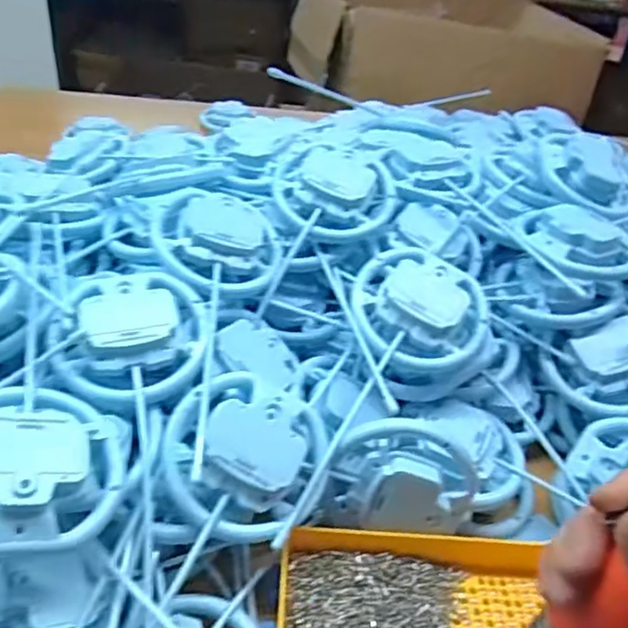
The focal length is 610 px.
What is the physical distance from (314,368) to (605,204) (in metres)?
0.312

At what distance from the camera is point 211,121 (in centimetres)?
106.3

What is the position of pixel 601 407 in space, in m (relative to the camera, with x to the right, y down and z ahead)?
(0.227, 0.074, 0.480)

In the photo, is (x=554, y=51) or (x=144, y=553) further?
(x=554, y=51)

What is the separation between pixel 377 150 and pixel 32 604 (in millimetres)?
481

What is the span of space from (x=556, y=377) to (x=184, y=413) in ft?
1.002

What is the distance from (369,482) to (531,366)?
0.708ft

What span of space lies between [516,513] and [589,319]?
0.166m

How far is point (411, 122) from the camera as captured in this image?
669 millimetres

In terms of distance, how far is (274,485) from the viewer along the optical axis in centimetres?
36.3

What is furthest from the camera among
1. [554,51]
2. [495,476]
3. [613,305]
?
[554,51]

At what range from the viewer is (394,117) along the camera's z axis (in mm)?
673

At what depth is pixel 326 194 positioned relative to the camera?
0.499 m

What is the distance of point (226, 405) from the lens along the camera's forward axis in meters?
0.378

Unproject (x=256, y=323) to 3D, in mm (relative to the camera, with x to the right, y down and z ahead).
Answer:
(-45, 7, 470)

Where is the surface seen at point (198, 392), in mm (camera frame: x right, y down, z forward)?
(-74, 50, 387)

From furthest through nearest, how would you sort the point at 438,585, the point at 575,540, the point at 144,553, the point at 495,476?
the point at 495,476, the point at 438,585, the point at 144,553, the point at 575,540

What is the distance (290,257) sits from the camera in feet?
1.593

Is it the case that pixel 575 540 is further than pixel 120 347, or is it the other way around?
pixel 120 347

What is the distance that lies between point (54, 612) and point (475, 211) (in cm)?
43.4

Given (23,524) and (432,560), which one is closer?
(23,524)

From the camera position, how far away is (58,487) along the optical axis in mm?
310

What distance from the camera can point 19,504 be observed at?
30.0cm
